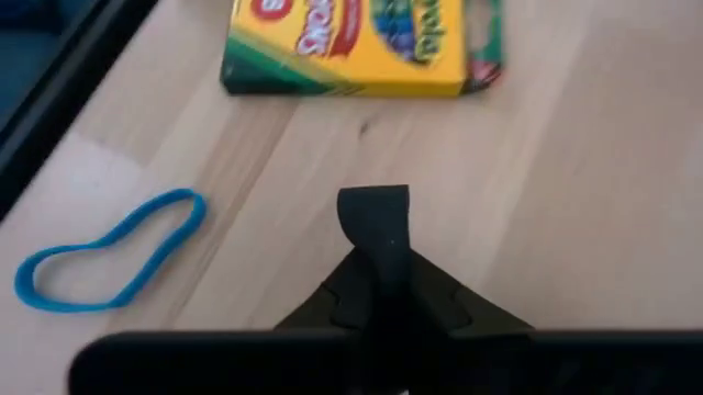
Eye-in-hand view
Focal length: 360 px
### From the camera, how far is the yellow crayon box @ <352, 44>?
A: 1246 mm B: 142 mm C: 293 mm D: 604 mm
B

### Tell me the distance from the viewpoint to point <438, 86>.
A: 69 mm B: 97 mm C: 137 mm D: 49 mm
C

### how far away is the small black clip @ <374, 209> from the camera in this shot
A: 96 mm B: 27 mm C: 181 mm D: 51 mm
A

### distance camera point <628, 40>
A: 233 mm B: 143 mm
B

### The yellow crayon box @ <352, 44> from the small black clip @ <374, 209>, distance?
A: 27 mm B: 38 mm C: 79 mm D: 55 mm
C

